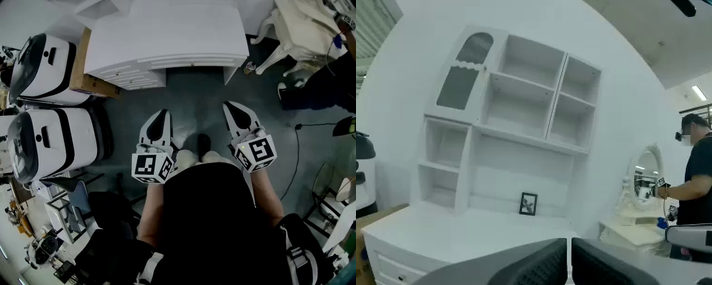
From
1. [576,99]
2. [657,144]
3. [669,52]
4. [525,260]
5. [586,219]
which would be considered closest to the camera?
[525,260]

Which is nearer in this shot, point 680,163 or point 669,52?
point 680,163

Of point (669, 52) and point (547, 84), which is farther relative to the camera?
point (669, 52)

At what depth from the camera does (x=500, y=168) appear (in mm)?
1036

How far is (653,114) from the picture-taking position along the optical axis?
53.52 inches

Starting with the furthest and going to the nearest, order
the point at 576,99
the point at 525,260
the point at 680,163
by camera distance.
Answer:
the point at 680,163
the point at 576,99
the point at 525,260

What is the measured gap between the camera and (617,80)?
4.354ft

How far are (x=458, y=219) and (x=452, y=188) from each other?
1.008 ft

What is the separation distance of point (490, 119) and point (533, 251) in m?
1.07

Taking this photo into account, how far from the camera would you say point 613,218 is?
1055 mm

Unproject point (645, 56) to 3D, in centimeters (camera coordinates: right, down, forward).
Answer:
(346.1, -311.9, 361.9)

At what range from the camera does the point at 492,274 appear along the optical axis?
52 millimetres

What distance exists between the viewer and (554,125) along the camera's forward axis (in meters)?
1.12

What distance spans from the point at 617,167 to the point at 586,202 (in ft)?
1.53

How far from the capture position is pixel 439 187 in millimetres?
945

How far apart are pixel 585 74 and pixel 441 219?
1.38 m

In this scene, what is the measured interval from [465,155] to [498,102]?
484mm

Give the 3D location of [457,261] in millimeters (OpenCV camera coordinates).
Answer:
(-285, 377, 371)

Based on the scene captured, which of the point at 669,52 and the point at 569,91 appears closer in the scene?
the point at 569,91

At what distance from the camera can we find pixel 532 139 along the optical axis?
0.84 metres

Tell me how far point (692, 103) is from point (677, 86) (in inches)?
29.25

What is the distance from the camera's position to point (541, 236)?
0.66 m

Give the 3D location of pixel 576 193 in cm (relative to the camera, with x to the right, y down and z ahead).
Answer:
(28.7, 35.2, 90.2)
